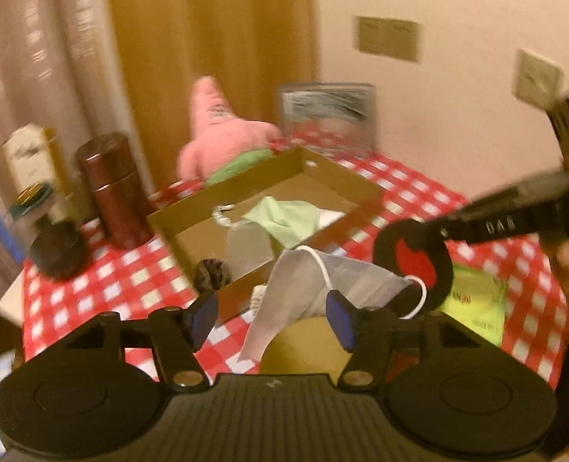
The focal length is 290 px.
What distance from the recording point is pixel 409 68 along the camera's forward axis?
1.642ft

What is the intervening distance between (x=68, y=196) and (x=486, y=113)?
3.923 feet

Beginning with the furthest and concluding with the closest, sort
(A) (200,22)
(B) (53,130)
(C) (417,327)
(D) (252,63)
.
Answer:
(B) (53,130) > (D) (252,63) > (A) (200,22) > (C) (417,327)

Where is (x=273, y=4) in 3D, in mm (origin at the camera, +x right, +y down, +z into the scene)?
(-20, -530, 527)

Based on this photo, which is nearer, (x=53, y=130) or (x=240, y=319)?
(x=240, y=319)

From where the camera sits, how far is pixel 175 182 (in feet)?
2.09

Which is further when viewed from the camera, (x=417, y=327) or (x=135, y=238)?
(x=135, y=238)

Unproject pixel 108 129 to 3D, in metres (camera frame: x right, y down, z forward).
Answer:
(-0.853, -0.489, 1.160)

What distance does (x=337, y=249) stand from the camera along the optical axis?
1.482 ft

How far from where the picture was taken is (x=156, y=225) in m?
0.44

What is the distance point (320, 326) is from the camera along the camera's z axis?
8.38 inches

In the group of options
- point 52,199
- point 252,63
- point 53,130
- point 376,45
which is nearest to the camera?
point 52,199

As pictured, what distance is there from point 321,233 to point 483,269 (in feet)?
0.92

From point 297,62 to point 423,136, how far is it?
36.8 centimetres

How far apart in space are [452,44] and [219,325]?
2.034 feet

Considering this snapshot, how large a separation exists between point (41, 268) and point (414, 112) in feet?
2.63

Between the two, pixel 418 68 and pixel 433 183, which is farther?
pixel 433 183

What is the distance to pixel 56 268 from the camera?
0.39 meters

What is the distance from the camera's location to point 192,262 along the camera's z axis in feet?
1.47

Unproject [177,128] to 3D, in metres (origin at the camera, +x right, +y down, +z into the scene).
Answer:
(-0.230, -0.221, 0.572)

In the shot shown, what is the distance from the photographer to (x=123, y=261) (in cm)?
45.4

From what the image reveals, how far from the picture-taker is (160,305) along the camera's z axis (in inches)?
15.24

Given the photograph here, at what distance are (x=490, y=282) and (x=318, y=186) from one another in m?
0.38
